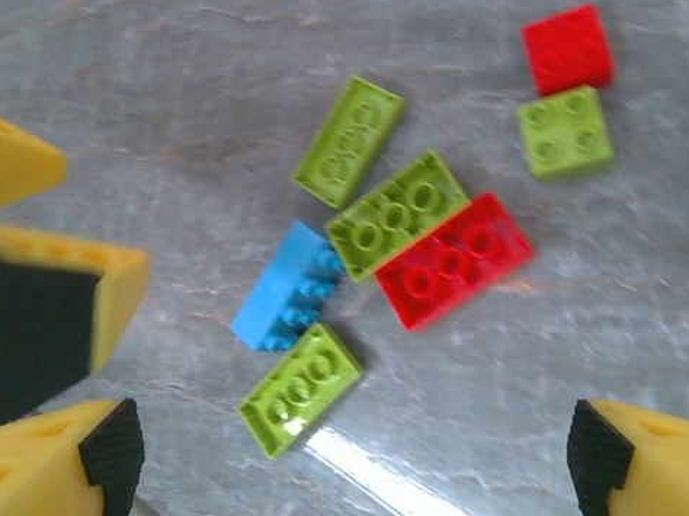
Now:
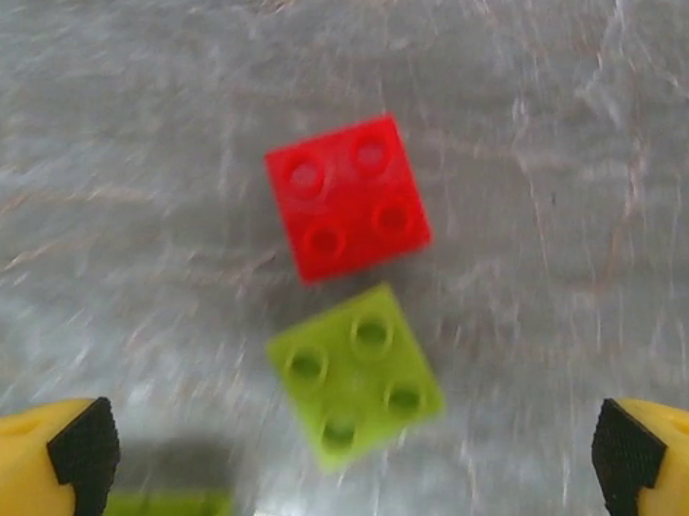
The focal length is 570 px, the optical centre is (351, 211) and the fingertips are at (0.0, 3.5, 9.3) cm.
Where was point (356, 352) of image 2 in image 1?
[566, 114]
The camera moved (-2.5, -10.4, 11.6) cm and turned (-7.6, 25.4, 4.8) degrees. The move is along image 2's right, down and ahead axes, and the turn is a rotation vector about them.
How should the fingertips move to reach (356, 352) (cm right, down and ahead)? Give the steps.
Same point in image 1: (566, 114)
Lens distortion: small
With the camera's turn undone = (566, 114) rotated by (7.6, -25.4, -4.8) degrees = (295, 34)
Parallax in y = 34 - 352 = -318 px
Pixels from centre = 34 - 211 = -177 px
Depth = (focal length * move down - pixels from centre * move ahead) / parallax = (570 * (-10.4) - (-177) * 11.6) / (-318) = (-5928 - (-2053.2)) / (-318) = -3874.8 / (-318) = 12.2 cm
Right of the camera = (x - centre x) * depth / focal length = (356 - 351) * 12.2 / 570 = 0.1 cm
Down from the camera = (y - centre y) * depth / focal length = (352 - 211) * 12.2 / 570 = 3.0 cm
From the fingertips = (right, down, depth) - fingertips = (0.1, 3.0, 12.2) - (0.0, 3.5, 9.3) = (0.1, -0.5, 2.9) cm
Would closing now pinch that exact spot? no
